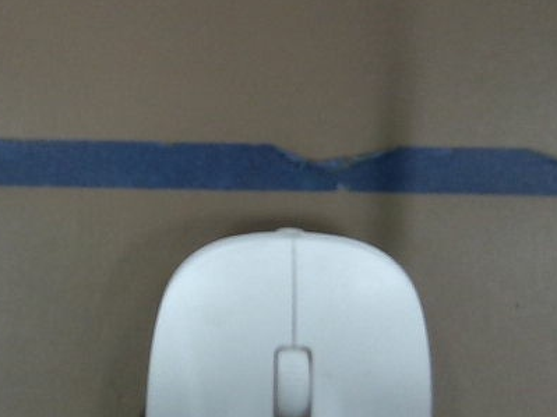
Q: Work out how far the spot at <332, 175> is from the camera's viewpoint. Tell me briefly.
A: That's 5.5 inches.
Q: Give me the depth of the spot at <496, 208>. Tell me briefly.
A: The camera is 5.7 inches from the spot at <496, 208>.
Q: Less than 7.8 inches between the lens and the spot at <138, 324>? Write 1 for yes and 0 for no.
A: 1
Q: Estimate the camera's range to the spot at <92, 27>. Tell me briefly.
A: Roughly 5.1 inches.
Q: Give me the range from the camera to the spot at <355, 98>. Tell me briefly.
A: Close to 5.4 inches.
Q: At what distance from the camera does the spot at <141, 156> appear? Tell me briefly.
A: Around 5.4 inches.
